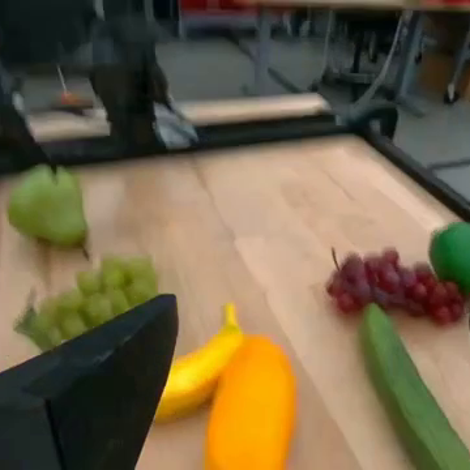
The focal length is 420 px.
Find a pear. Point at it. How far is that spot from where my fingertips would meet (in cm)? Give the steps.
Where the fingertips would meet: at (323, 309), depth ≈ 10.9 cm
Pear: at (47, 217), depth ≈ 41.8 cm
Ahead = object depth − fingertip depth = 41.8 − 10.9 = 30.9 cm
Right of the fingertips ≈ -24.5 cm
Down from the fingertips ≈ -3.8 cm
Straight-line distance = √(ahead² + right² + down²) = √(30.9² + (-24.5)² + (-3.8)²) = 39.6 cm
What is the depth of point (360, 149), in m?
0.695
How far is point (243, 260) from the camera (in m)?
0.455
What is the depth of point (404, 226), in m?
0.534
